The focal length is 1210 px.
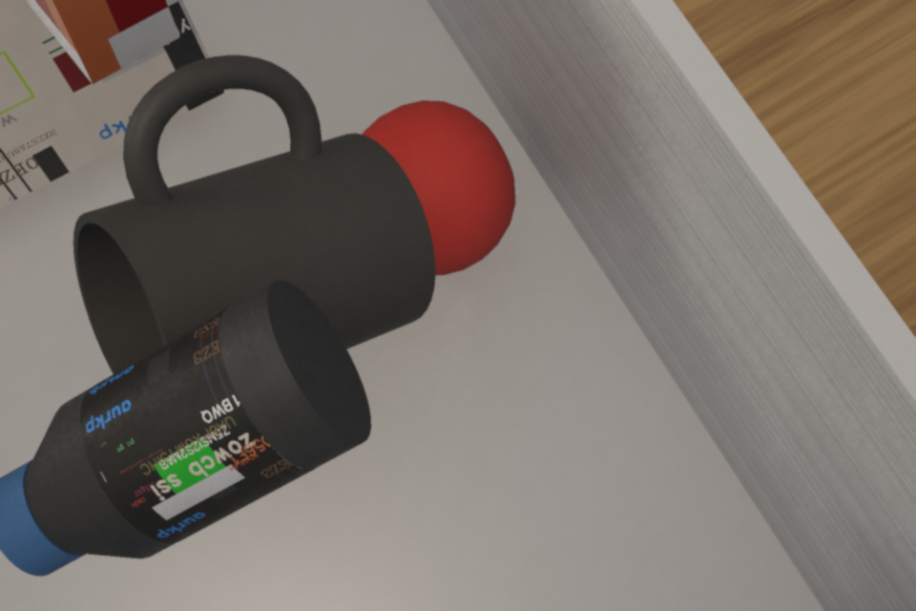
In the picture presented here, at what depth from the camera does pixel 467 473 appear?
1.461 feet

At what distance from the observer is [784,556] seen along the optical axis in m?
0.436

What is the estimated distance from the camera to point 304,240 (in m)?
0.361

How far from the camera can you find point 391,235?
376mm

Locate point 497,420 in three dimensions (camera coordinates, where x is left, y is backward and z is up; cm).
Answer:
(-1.5, -45.1, -4.3)

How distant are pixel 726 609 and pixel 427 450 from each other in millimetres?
121

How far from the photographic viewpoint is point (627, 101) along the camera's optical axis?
35.3cm

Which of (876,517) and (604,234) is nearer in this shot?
(876,517)

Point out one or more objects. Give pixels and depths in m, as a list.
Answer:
- mug [252,226]: 0.355 m

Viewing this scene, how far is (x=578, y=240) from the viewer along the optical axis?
47.2 cm

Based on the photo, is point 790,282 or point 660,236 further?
point 660,236

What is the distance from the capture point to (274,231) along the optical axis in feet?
1.172

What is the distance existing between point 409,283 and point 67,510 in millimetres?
128

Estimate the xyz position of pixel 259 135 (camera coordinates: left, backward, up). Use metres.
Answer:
(0.080, -0.486, 0.068)

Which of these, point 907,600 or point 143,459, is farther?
point 907,600

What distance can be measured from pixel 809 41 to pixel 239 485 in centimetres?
31.9

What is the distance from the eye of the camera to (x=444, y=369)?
457 mm

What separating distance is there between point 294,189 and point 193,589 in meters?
0.158
